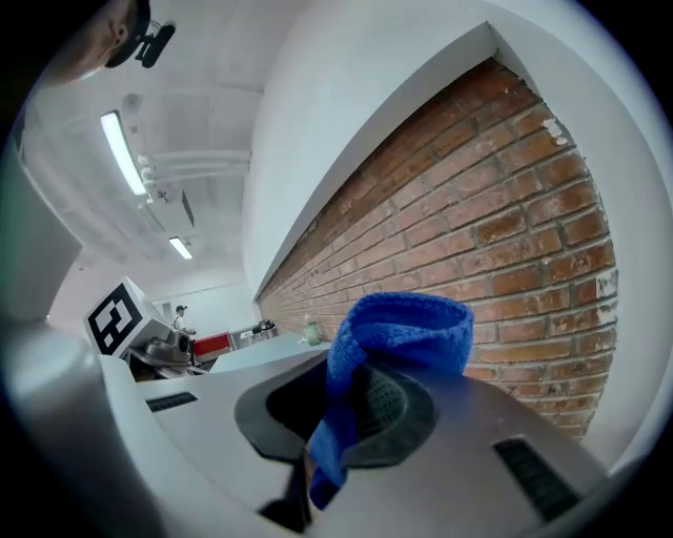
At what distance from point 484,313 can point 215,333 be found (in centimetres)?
505.4

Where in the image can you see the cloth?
(400, 336)

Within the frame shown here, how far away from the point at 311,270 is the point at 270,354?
744mm

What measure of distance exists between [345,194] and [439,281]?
1.558 ft

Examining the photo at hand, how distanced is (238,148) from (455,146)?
2.186 meters

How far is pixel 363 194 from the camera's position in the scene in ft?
1.779

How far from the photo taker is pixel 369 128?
1.070 ft

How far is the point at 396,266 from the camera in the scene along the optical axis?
1.611ft

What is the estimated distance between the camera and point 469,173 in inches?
10.74

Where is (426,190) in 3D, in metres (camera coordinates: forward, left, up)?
(0.368, -0.233, 0.211)

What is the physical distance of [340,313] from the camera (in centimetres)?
80.7

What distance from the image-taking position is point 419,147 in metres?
0.347

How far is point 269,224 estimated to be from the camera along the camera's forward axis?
3.560ft

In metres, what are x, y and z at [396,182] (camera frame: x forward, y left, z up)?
(0.429, -0.174, 0.263)

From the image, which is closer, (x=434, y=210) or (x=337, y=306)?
(x=434, y=210)

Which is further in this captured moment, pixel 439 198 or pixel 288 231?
pixel 288 231

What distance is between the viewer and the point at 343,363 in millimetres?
82

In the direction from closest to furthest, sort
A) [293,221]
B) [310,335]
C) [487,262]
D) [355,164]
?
[487,262], [355,164], [293,221], [310,335]
